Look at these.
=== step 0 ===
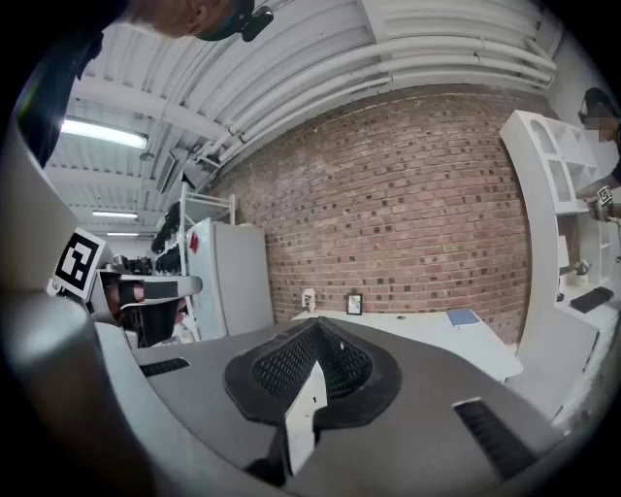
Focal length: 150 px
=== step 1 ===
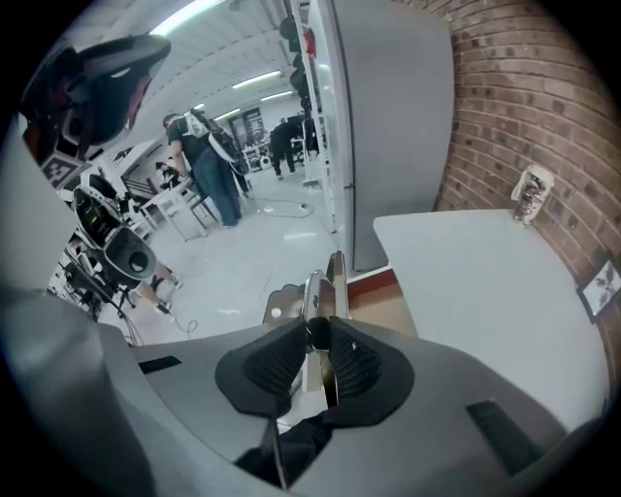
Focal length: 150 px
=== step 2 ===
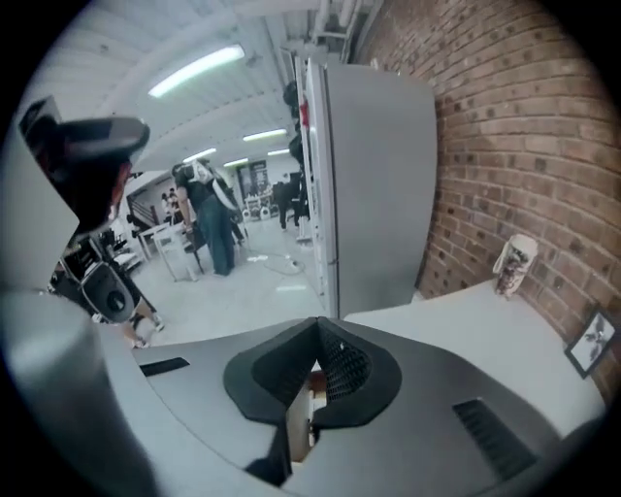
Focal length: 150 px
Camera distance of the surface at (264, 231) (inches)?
127.5
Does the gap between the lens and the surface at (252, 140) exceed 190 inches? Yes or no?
No
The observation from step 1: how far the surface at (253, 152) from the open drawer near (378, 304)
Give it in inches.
174.7
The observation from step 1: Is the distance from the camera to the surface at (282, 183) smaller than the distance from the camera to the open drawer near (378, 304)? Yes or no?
No
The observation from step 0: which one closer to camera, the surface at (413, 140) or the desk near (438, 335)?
desk near (438, 335)
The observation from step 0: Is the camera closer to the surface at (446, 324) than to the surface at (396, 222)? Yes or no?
Yes
